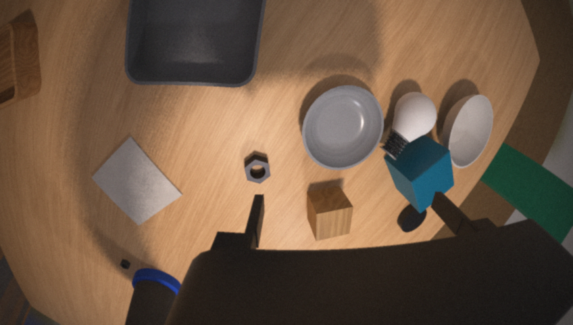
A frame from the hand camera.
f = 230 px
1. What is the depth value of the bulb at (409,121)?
21 centimetres
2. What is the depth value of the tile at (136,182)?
23 centimetres
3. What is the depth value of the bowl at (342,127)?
24 centimetres
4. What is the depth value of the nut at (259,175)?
25 centimetres
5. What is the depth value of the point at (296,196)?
28 centimetres
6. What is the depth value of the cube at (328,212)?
24 centimetres
